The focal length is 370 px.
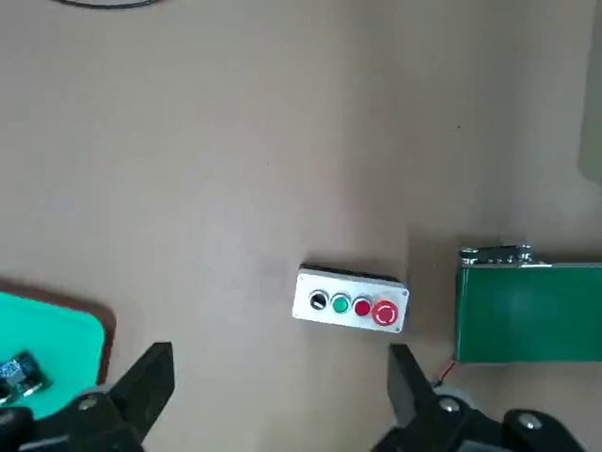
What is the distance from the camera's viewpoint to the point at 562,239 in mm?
602

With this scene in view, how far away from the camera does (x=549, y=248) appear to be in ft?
1.98

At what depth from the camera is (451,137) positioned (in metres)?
0.58

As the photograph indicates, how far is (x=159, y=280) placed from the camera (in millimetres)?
621

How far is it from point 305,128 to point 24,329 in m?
0.59

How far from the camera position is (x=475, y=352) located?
1.853 ft

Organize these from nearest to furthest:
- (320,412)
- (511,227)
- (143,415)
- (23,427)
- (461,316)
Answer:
(23,427), (143,415), (461,316), (511,227), (320,412)

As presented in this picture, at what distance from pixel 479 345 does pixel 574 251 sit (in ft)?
0.77

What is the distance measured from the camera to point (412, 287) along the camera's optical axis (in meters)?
0.62

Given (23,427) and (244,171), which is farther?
(244,171)

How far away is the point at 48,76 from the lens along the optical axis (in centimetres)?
57.6

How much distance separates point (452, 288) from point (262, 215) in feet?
1.13

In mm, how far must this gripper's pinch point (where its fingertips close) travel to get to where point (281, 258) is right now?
458

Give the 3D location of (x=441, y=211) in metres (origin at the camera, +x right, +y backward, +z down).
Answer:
(0.229, -0.599, -0.033)

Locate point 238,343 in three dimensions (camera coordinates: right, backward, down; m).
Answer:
(-0.112, -0.635, 0.195)

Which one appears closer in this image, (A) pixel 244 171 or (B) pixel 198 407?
(A) pixel 244 171

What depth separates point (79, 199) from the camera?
60.3cm

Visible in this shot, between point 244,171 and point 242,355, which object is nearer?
point 244,171

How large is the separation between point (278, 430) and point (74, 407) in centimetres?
64.5

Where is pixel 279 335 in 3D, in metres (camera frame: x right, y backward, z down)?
(-0.039, -0.632, 0.181)

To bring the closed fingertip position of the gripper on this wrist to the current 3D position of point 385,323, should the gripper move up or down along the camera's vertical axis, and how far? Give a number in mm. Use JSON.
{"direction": "down", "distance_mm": 85}

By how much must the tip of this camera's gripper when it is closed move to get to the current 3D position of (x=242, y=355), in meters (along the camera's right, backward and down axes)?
(-0.097, -0.482, 0.167)

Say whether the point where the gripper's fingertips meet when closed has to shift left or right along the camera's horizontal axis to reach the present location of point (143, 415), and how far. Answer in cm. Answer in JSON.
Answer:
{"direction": "left", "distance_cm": 4.3}

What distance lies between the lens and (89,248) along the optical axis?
615 millimetres

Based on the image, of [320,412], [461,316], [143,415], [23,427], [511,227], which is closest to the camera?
[23,427]

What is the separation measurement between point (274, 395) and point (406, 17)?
0.66 metres

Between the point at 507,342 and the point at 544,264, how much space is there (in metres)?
0.13
